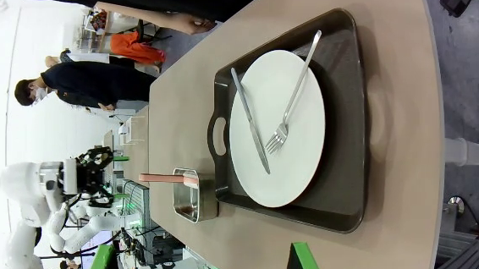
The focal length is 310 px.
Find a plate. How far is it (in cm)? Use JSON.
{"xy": [284, 156], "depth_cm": 47.9}
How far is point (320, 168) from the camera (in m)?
0.427
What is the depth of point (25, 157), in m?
3.943
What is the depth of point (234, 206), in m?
0.662
